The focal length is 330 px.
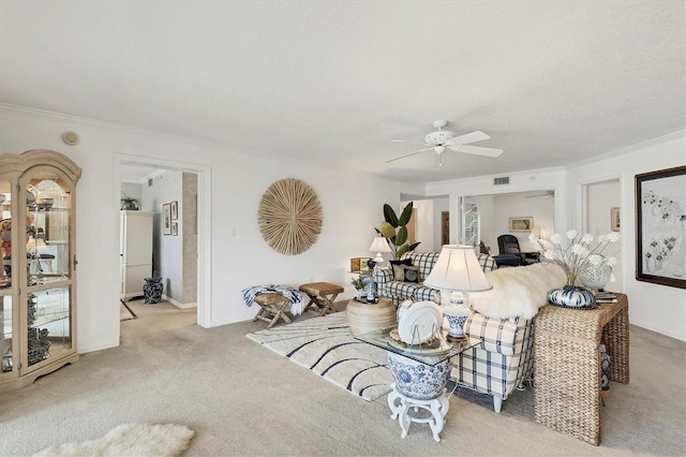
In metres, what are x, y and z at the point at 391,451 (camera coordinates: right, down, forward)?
(0.28, 1.26, 1.85)

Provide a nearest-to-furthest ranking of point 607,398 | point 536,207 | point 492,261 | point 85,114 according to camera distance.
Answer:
point 607,398, point 85,114, point 492,261, point 536,207

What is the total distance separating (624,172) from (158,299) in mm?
7308

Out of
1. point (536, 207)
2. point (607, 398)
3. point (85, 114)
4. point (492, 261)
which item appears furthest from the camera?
point (536, 207)

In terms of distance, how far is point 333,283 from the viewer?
18.0 feet

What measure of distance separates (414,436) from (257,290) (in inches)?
113

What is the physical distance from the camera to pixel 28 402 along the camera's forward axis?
7.68 feet

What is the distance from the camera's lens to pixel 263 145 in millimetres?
4207

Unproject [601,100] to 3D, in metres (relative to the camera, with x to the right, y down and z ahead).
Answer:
(2.16, -1.07, 2.73)

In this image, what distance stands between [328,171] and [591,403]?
175 inches

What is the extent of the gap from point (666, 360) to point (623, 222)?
6.40 feet

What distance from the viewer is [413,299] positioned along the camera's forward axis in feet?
14.8

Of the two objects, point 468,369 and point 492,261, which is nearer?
point 468,369

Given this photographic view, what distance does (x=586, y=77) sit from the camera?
91.3 inches

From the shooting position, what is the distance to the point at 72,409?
225cm

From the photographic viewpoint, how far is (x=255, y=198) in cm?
457

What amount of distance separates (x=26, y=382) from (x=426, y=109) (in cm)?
397

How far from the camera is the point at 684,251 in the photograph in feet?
12.1

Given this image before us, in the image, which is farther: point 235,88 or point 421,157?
point 421,157

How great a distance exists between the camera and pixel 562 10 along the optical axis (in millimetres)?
1600

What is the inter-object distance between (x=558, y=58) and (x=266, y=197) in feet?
11.8

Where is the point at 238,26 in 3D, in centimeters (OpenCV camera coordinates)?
(-56, -108, 175)

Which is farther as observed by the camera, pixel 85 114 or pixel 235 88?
pixel 85 114
